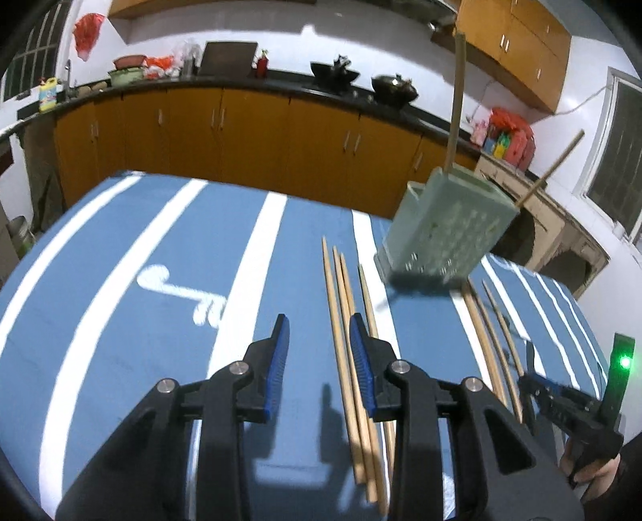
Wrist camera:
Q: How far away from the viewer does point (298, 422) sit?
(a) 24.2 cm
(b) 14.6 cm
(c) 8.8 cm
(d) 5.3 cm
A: b
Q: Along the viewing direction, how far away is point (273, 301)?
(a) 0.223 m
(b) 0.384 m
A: a
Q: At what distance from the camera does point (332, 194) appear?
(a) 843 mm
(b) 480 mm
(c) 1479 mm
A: c
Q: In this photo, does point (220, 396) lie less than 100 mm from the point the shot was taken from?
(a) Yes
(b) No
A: a
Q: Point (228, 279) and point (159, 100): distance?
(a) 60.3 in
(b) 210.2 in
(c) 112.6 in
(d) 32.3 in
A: a
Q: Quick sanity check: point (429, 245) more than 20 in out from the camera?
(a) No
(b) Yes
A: a
